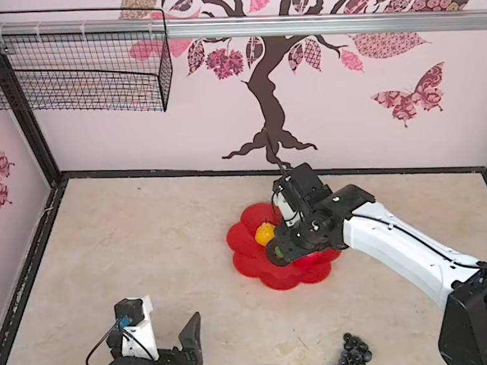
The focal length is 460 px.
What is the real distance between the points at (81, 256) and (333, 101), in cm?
70.3
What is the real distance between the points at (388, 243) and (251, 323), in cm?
45.4
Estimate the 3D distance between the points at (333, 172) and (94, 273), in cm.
66.2
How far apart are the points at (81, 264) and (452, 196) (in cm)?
92.7
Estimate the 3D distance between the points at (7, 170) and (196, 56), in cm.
50.6
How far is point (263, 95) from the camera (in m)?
1.115
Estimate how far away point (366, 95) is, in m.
1.123
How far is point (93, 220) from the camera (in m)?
1.146
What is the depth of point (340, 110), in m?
1.157
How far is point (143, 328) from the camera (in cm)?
62.7
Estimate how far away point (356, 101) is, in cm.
113.1
